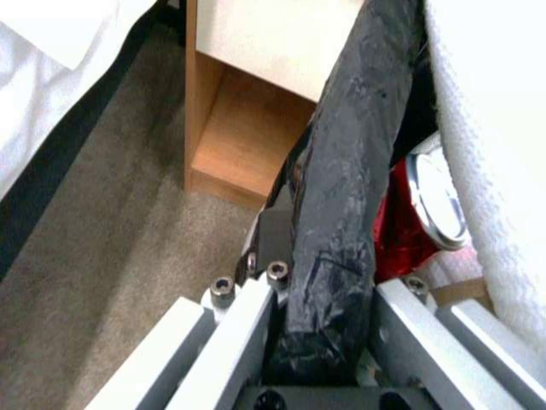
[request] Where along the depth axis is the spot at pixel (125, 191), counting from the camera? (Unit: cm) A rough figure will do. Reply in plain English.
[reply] Along the camera's viewing axis, the spot at pixel (125, 191) is 58 centimetres out.
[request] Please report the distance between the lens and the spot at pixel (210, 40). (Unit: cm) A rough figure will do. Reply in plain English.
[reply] From the viewpoint of this photo, the spot at pixel (210, 40) is 39 centimetres away.
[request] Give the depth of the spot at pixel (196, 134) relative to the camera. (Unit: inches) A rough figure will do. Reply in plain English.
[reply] The estimated depth of the spot at pixel (196, 134) from the camera is 22 inches.
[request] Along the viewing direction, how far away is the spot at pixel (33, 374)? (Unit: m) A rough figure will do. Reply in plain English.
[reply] The estimated depth of the spot at pixel (33, 374) from the camera is 0.44 metres.
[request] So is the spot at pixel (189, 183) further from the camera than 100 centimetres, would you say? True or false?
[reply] False.
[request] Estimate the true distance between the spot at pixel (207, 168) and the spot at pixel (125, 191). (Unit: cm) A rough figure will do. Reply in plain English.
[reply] The estimated distance from the spot at pixel (125, 191) to the spot at pixel (207, 168) is 18 centimetres.
